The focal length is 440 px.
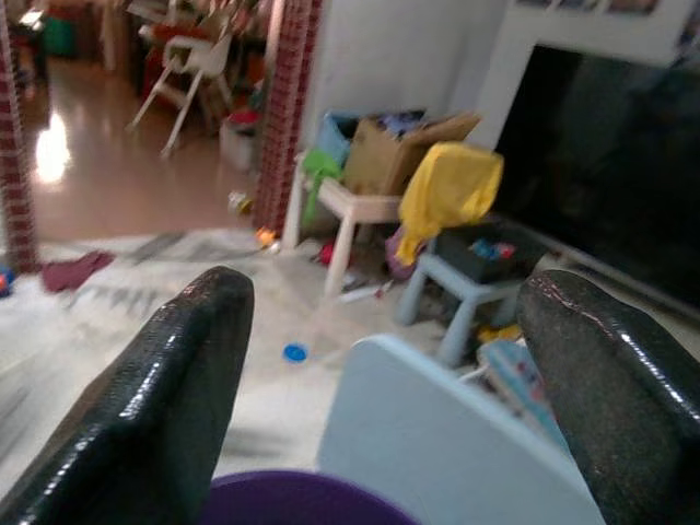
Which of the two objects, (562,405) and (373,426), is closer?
(562,405)

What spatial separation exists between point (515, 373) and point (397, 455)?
57.7cm

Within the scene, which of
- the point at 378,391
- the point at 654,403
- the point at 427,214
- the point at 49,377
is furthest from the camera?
the point at 427,214

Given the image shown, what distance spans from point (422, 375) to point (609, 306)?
0.352m

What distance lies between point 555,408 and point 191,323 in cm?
7.2

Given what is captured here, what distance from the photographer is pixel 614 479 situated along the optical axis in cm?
7.0

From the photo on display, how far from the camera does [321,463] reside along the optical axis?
510 millimetres

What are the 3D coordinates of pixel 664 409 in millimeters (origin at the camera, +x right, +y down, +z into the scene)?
(43, 21, 60)

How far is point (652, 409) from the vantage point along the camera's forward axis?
2.43 inches

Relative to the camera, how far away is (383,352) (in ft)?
1.452

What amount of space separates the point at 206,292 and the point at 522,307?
7.0 centimetres

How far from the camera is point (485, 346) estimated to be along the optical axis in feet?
3.258

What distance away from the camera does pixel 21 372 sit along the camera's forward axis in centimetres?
105.8

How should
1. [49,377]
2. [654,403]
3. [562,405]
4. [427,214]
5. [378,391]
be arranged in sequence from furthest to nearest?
[427,214] → [49,377] → [378,391] → [562,405] → [654,403]

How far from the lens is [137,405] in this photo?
59mm

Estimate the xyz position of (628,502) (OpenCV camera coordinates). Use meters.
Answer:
(0.042, 0.037, 0.067)

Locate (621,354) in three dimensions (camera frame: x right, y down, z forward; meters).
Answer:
(0.042, 0.015, 0.069)

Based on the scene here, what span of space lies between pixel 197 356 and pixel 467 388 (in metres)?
0.373

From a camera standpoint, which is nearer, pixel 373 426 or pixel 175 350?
pixel 175 350

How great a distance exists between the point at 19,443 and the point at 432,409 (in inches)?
37.11

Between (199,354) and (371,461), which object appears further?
(371,461)

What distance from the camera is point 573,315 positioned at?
80 mm

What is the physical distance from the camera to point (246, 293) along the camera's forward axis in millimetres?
88
